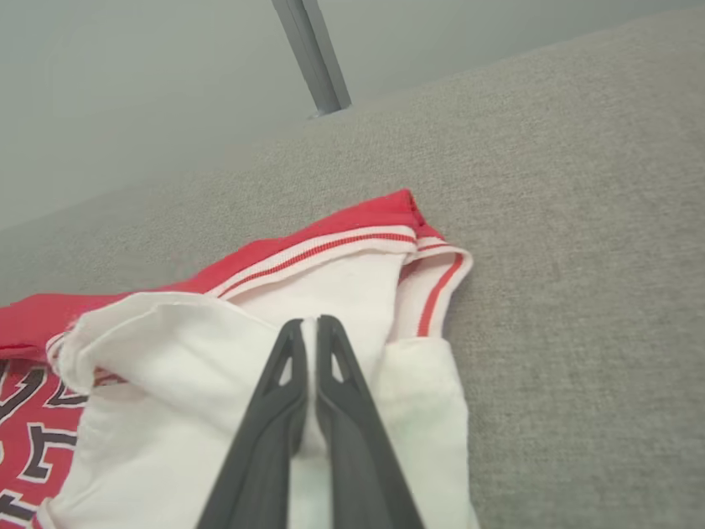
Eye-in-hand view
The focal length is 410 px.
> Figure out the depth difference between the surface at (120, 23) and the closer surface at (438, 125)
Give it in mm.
336
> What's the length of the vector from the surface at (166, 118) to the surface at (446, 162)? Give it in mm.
637
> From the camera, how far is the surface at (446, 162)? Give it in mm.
223
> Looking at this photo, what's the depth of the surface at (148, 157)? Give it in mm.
759
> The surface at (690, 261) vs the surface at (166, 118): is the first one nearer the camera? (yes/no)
yes
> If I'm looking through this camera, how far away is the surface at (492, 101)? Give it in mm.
261
